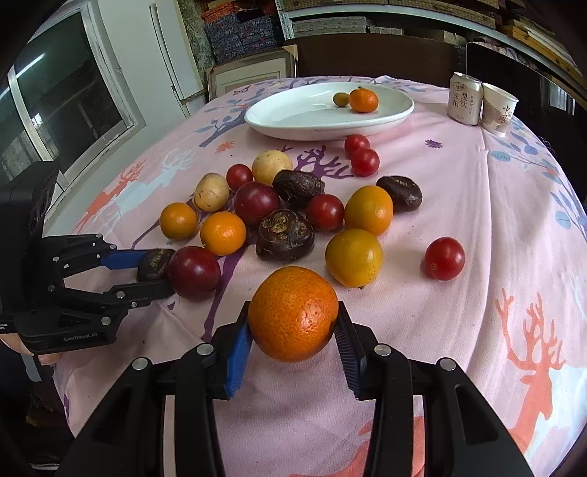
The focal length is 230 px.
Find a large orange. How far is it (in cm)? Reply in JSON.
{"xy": [294, 307], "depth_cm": 9.1}
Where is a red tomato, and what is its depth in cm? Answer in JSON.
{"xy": [445, 254], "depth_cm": 12.2}
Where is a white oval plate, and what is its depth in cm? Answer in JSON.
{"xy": [304, 113], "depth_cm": 32.6}
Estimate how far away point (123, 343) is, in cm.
14.6
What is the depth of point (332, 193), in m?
0.203
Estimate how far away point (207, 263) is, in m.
0.156
